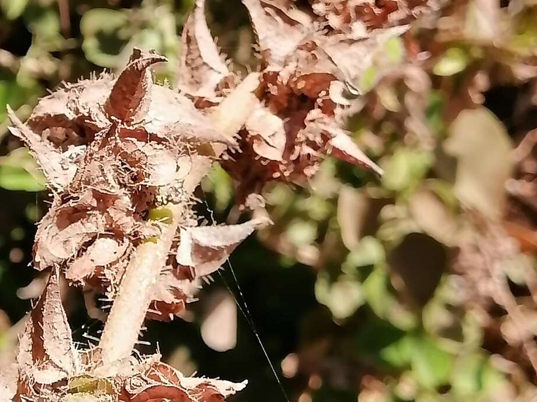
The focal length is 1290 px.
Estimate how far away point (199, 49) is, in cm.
12.2
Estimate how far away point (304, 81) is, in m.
0.117
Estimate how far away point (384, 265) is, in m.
0.167
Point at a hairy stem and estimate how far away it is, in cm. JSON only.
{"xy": [160, 248], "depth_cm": 11.2}
